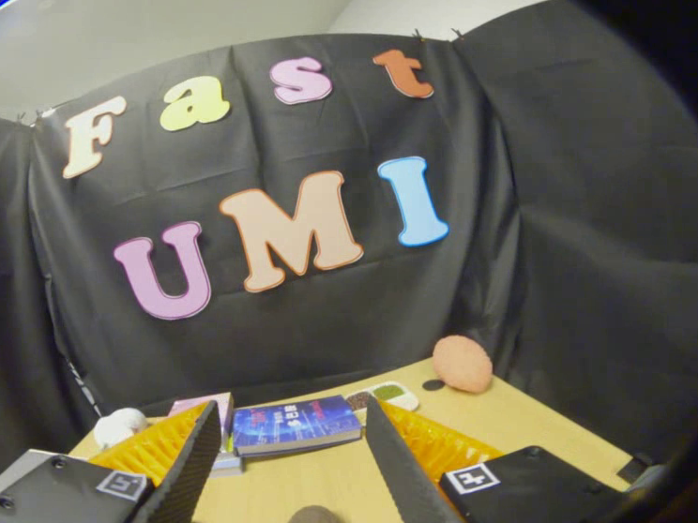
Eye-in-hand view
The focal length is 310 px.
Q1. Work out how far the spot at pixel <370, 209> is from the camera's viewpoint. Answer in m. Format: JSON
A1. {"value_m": 0.884}

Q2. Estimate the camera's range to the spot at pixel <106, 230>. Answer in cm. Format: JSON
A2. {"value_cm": 74.1}

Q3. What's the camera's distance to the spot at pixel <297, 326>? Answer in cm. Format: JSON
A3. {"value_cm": 85.0}

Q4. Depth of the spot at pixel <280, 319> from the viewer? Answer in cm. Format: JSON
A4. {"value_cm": 84.1}

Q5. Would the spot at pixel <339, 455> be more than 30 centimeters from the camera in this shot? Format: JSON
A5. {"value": true}

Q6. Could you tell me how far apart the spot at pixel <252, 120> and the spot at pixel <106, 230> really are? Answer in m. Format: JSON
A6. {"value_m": 0.606}

